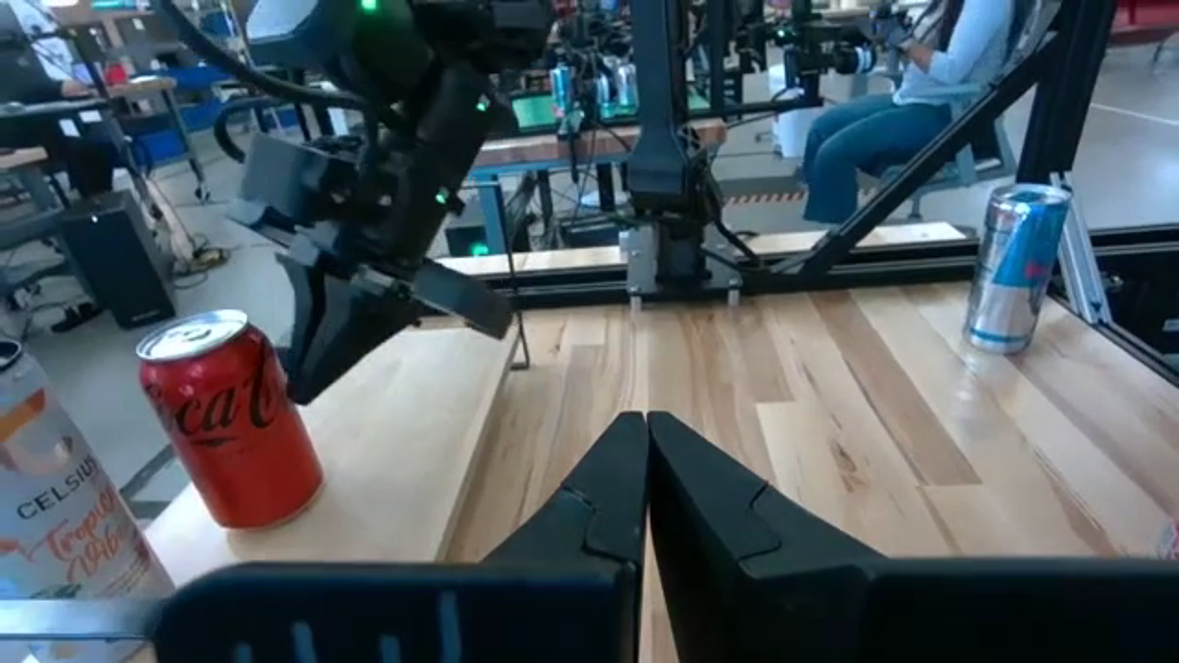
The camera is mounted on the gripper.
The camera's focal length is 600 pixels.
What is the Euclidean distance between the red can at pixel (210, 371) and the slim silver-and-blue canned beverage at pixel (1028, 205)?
about 56.8 centimetres
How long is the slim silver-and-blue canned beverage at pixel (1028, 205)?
about 13.8 centimetres
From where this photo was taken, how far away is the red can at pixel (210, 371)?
about 31.3 centimetres
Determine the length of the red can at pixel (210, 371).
about 13.2 centimetres
